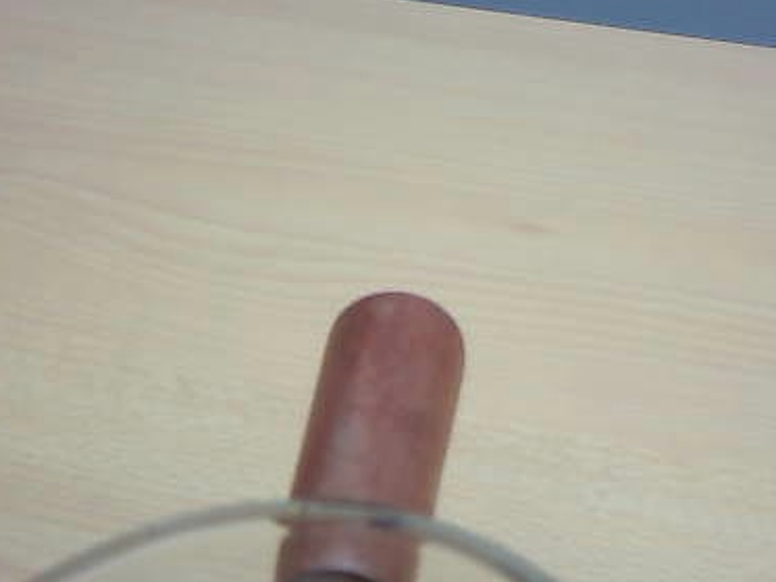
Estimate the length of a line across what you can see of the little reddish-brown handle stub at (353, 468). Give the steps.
Actual size: about 1.5 cm
Edges: (300, 456), (438, 488)
Size in the image = sqrt((438 - 300)^2 + (488 - 456)^2) = 142 px
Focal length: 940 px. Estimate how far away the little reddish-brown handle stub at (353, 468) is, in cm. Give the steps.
Distance = focal length * actual size / size in the image = 940 * 1.5 / 142 = 9.9 cm
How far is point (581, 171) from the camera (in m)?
0.301
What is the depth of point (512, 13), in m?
0.420
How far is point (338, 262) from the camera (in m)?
0.249
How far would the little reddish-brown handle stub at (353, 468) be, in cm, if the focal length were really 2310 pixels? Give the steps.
Distance = focal length * actual size / size in the image = 2310 * 1.5 / 142 = 24.4 cm
